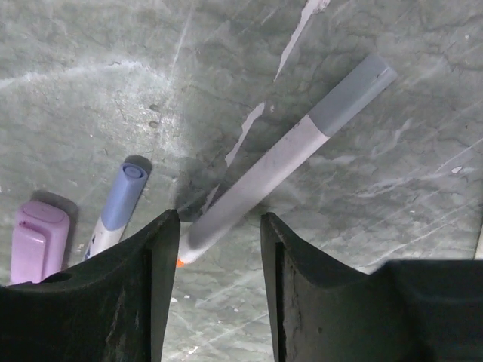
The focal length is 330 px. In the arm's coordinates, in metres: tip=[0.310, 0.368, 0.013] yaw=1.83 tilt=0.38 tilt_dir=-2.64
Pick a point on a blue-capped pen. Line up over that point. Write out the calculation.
Blue-capped pen: at (131, 176)
Where the gripper would land: (219, 220)
Gap right in the image ~ -0.036 m
Gap up in the image ~ 0.024 m
Image right, in the arm's axes = (cos(yaw), sin(yaw)) = (cos(1.83), sin(1.83)) = (-0.256, 0.967)
Image up, in the arm's axes = (-sin(yaw), cos(yaw)) = (-0.967, -0.256)
Move = gap right * image right + gap up * image up = -0.036 * (-0.256, 0.967) + 0.024 * (-0.967, -0.256) = (-0.014, -0.041) m
Target = tip + move = (0.310, 0.368) + (-0.014, -0.041) = (0.296, 0.327) m
Length of the move = sqrt((-0.014)**2 + (-0.041)**2) = 0.043 m
Lined up before the move (within 0.02 m)? 0.043 >= 0.02, so no
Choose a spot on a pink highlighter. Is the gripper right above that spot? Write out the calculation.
Pink highlighter: at (41, 230)
Where the gripper would land: (219, 220)
Gap right in the image ~ -0.079 m
Gap up in the image ~ -0.002 m
Image right, in the arm's axes = (cos(yaw), sin(yaw)) = (cos(1.83), sin(1.83)) = (-0.256, 0.967)
Image up, in the arm's axes = (-sin(yaw), cos(yaw)) = (-0.967, -0.256)
Move = gap right * image right + gap up * image up = -0.079 * (-0.256, 0.967) + (-0.002) * (-0.967, -0.256) = (0.022, -0.076) m
Target = tip + move = (0.310, 0.368) + (0.022, -0.076) = (0.332, 0.292) m
Length of the move = sqrt(0.022**2 + (-0.076)**2) = 0.079 m
Lined up (within 0.02 m)? 0.079 >= 0.02, so no
